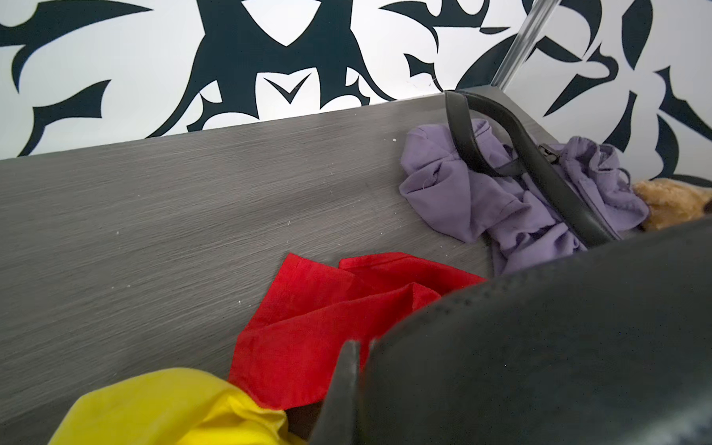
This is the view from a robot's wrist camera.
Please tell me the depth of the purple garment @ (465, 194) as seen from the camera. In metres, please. 0.379 meters
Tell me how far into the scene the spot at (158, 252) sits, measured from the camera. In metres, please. 0.327 meters
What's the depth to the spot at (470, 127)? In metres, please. 0.395 meters
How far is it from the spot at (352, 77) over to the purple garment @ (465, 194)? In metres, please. 0.327 meters
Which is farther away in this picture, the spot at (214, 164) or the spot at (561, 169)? the spot at (561, 169)
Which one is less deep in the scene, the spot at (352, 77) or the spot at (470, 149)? the spot at (470, 149)
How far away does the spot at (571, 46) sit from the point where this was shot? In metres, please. 0.578 meters
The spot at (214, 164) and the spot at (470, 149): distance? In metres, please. 0.399 meters
